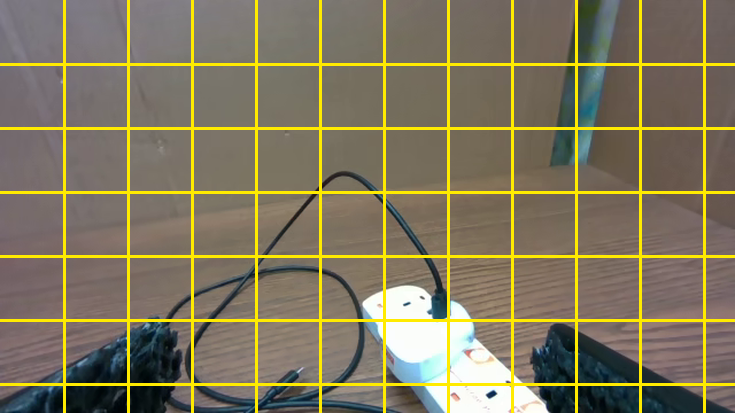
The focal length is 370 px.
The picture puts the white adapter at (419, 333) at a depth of 27.0 centimetres.
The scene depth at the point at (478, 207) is 56.4 centimetres.
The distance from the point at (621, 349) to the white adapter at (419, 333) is 18.1 centimetres.
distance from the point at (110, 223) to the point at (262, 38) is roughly 37.9 centimetres
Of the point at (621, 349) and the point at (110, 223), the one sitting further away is the point at (110, 223).
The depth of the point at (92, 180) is 56.5 centimetres.
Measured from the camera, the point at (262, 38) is 53.1 centimetres away.
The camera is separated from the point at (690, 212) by 50.9 centimetres.
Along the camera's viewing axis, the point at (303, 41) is 54.2 centimetres out.
